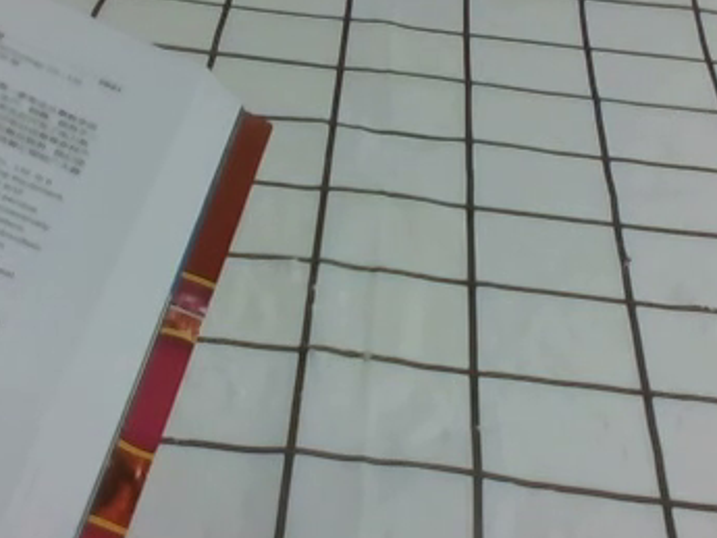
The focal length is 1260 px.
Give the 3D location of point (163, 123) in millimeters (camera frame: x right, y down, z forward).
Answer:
(-65, -48, 419)

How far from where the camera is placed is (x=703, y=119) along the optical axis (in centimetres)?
48.7

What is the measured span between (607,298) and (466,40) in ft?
0.501

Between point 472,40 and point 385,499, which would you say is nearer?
point 385,499

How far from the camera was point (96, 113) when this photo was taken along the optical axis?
1.348 ft

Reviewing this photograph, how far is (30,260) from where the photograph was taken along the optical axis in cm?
35.5

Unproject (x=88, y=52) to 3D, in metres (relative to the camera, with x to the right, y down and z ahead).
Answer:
(-0.091, -0.073, 0.427)

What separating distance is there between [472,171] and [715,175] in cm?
9.0

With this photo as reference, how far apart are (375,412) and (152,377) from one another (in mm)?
62

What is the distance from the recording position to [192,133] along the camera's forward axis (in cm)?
42.1

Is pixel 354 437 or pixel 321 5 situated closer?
pixel 354 437

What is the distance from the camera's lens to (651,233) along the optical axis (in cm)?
42.6

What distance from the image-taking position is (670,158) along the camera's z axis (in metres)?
0.463

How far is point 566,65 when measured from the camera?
504mm

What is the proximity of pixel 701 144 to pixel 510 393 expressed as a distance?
0.162m

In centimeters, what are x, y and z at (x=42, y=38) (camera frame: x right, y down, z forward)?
(-10.5, -7.6, 41.9)

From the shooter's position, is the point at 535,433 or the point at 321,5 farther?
the point at 321,5

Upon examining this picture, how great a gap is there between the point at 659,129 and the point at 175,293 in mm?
210

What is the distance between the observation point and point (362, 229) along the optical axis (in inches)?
15.91

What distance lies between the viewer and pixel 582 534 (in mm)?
326

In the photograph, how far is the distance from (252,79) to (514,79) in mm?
102
